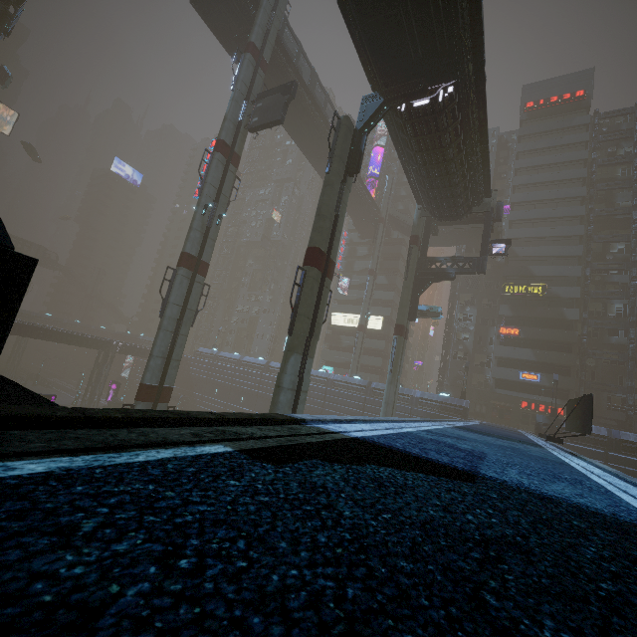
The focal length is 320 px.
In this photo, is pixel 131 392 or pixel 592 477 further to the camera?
pixel 131 392

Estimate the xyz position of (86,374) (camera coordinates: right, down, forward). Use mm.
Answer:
(-56277, 13617, 77125)

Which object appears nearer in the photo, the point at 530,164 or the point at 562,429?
the point at 562,429

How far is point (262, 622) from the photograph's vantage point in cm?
75

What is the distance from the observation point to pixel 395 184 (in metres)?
63.2

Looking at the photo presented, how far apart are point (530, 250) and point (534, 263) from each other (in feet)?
6.53

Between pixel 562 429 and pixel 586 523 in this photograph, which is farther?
pixel 562 429

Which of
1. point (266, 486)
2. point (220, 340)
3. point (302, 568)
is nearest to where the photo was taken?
point (302, 568)

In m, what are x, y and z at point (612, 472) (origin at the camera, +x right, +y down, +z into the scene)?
(6.30, 3.29, 6.82)

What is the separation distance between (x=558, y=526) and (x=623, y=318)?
2148 inches

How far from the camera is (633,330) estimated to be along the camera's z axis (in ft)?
127

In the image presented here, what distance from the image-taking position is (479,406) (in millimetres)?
46719

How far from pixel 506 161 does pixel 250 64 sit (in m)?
47.7

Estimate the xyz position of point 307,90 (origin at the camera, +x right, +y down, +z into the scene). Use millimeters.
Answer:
(-1213, -24205, 33750)

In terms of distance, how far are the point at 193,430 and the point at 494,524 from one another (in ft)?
6.89

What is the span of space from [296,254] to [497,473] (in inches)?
2980

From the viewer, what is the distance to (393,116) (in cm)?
1962

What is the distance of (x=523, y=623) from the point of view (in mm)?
955

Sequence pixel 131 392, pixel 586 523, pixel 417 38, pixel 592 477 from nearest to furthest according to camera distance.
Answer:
1. pixel 586 523
2. pixel 592 477
3. pixel 417 38
4. pixel 131 392

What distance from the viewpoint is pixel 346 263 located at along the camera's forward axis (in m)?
63.1

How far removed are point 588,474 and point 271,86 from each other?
39905 mm

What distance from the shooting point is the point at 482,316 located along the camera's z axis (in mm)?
49469

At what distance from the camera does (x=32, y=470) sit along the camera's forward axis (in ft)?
4.09
